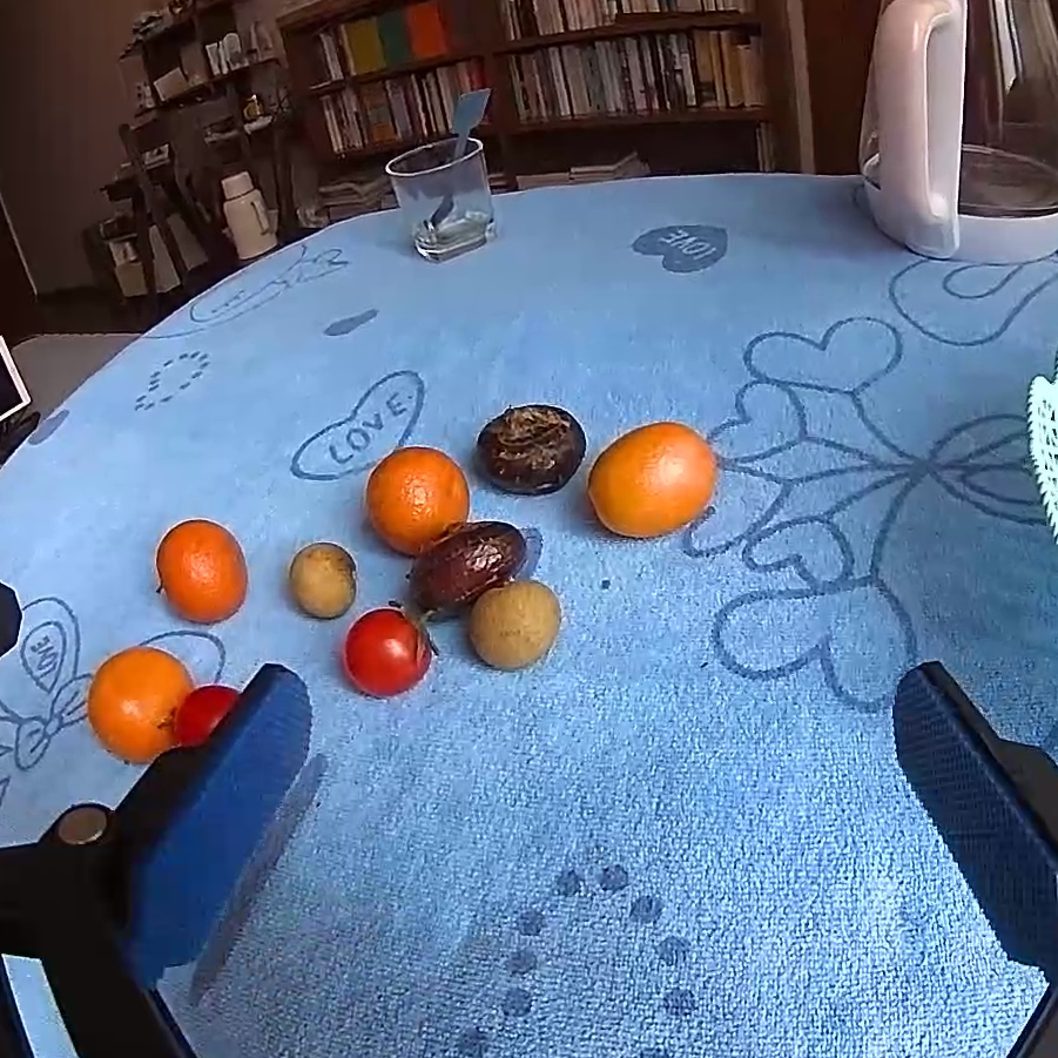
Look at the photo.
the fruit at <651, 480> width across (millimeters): 44
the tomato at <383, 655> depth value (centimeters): 20.4
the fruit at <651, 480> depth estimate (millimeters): 236
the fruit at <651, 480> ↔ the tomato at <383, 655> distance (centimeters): 10.2
